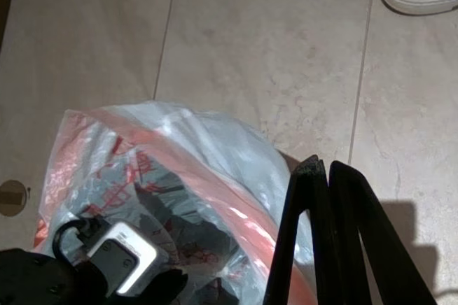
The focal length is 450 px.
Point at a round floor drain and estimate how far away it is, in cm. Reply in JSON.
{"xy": [10, 199], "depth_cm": 72.4}
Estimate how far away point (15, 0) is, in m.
0.754
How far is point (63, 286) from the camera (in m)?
0.256
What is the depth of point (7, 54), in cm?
74.8
